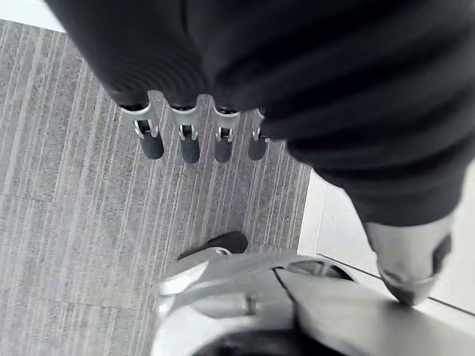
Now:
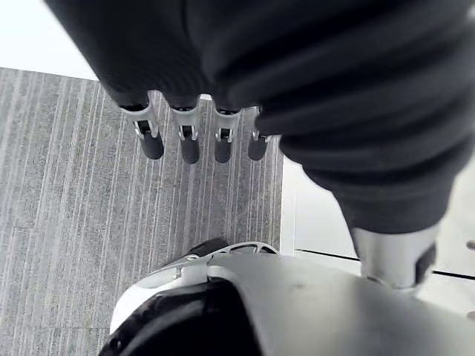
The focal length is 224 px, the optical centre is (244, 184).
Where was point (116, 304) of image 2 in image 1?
[130, 286]
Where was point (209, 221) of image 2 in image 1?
[229, 213]
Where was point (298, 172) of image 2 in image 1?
hidden
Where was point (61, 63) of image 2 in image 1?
hidden
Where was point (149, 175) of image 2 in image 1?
[172, 158]
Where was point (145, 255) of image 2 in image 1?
[162, 240]
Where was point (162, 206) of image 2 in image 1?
[183, 192]
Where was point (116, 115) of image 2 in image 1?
hidden
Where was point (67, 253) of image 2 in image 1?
[84, 230]
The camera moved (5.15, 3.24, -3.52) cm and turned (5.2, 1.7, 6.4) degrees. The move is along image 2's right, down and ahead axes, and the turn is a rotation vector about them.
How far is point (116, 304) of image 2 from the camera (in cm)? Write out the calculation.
Match in image 1: (130, 286)
Lens distortion: small
With the camera's turn undone = (130, 286) rotated by (-5.2, -1.7, -6.4) degrees = (130, 327)
Shift in y = 327 - 304 = 23 px
Pixels from centre = 327 - 184 = 143 px
Depth = (focal length * move down - pixels from centre * move ahead) / shift = (224 * 3.24 - 143 * (-3.52)) / 23 = (725.76 - (-503.36)) / 23 = 1229.12 / 23 = 53.4 cm
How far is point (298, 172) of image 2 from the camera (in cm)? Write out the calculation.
Match in image 1: hidden, so can't triangulate
Estimated depth: about 58.5 cm
